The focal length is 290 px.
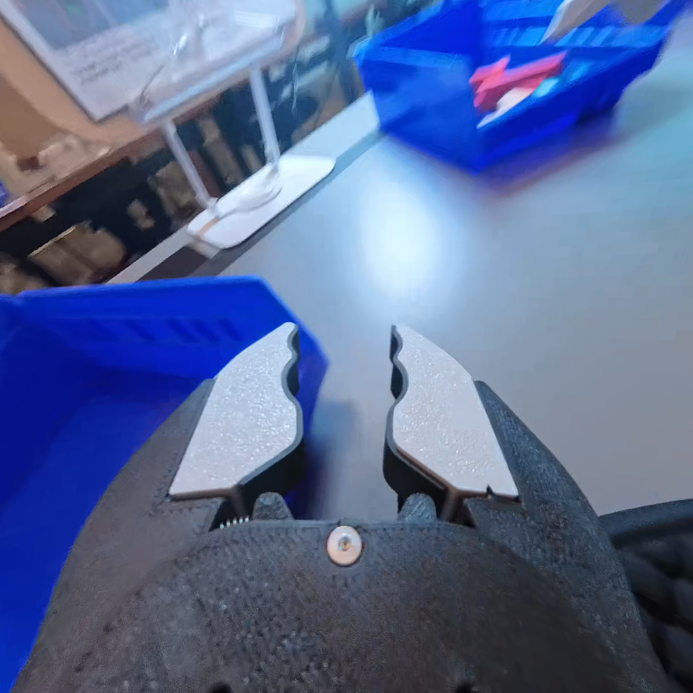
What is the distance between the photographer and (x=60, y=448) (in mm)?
268

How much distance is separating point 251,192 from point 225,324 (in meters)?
0.371

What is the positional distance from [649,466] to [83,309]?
0.372 metres

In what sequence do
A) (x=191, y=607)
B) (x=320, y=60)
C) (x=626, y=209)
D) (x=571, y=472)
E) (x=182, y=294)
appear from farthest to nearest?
(x=320, y=60) → (x=626, y=209) → (x=182, y=294) → (x=571, y=472) → (x=191, y=607)

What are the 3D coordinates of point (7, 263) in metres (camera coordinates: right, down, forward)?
(-3.243, -0.793, 2.784)

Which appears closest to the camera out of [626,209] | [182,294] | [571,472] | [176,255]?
[571,472]

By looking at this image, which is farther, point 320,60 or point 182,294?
point 320,60

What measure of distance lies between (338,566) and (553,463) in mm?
55

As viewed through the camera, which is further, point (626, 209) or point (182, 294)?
point (626, 209)

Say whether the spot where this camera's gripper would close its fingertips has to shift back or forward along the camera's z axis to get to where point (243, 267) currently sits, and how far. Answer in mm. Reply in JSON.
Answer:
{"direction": "forward", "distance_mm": 217}

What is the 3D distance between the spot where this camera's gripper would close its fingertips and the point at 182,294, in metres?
0.107

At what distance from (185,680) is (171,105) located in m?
0.434

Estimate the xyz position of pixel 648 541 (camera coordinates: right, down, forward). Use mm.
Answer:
(120, 77, 115)

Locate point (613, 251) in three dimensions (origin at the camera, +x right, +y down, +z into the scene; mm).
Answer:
(199, -71, 217)

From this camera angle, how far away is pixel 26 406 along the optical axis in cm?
26.1

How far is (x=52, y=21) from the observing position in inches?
9.88

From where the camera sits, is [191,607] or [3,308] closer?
[191,607]

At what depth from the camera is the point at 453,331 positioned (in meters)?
0.218

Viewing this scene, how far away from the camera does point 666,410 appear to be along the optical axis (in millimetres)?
151

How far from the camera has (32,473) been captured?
26.0 centimetres

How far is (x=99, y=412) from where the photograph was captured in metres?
0.281

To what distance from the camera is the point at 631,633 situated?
44 mm

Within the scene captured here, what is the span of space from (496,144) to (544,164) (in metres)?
0.057

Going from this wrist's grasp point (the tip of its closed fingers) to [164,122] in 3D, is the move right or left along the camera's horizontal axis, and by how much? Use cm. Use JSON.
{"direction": "left", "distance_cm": 19.7}

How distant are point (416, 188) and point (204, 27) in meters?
0.284

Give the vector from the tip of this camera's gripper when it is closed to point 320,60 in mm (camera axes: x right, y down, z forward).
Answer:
(-151, -1666, 1555)

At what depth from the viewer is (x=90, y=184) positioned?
3.985 ft
